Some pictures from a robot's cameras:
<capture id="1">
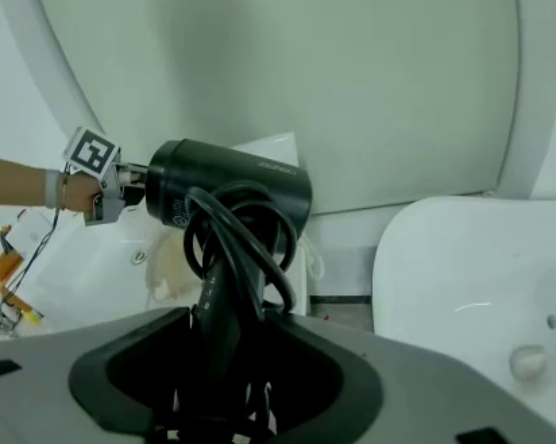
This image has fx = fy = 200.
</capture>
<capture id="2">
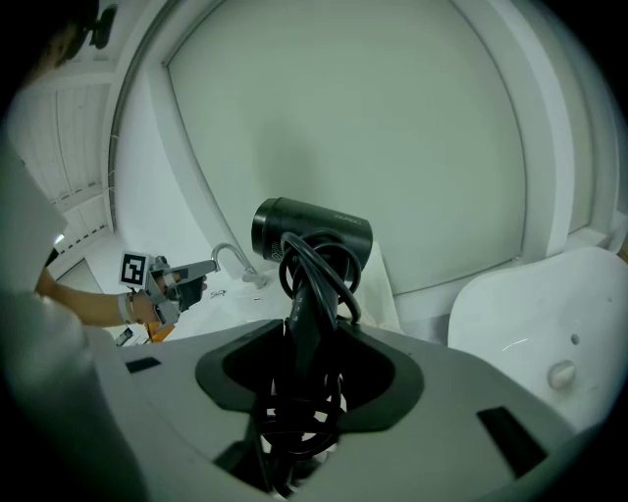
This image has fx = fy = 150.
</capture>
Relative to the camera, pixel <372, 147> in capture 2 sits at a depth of 44.5 cm.
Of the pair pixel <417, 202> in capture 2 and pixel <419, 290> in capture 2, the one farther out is pixel <419, 290> in capture 2.
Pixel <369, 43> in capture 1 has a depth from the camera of 41.8 cm.
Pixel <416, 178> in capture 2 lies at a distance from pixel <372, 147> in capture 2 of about 19.6 cm.
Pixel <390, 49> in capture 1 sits 42.0 cm from the camera.
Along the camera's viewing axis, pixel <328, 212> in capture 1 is 80.1 cm out.
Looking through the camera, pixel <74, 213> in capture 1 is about 65.1 cm away.
